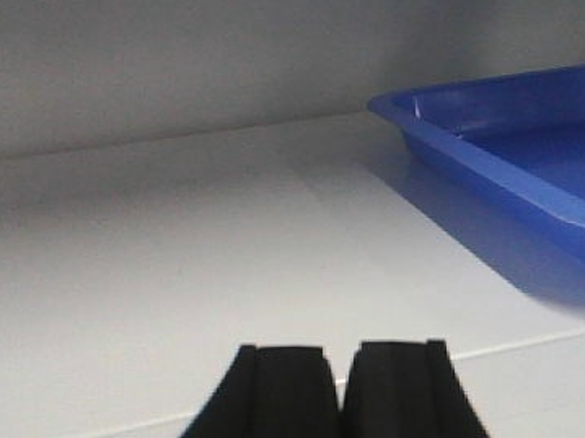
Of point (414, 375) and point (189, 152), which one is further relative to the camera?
point (189, 152)

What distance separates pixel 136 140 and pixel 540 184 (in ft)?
1.117

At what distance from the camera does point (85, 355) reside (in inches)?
10.32

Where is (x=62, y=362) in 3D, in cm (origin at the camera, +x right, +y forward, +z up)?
(-7.2, 26.0, -4.5)

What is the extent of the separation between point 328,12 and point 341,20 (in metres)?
0.011

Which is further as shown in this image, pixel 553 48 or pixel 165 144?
pixel 553 48

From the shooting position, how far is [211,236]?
353 mm

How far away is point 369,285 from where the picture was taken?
286mm

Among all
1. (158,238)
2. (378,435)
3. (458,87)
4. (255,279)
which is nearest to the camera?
(378,435)

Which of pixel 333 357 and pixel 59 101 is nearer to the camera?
pixel 333 357

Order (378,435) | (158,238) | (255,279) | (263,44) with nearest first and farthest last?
(378,435) < (255,279) < (158,238) < (263,44)

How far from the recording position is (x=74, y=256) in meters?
0.350

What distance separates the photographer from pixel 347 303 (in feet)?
0.902

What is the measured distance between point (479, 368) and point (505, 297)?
4.4cm

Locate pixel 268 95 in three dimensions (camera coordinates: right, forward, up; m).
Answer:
(-0.017, 0.564, 0.087)

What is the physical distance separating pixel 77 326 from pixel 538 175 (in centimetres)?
22.8

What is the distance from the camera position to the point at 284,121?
0.571 metres

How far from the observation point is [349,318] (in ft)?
0.867

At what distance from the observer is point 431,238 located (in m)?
0.320

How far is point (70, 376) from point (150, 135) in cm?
32.4

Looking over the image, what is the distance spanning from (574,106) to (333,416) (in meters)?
0.419

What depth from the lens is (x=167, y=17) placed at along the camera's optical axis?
534mm

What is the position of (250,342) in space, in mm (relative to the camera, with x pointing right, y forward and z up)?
(-14, 266, -41)
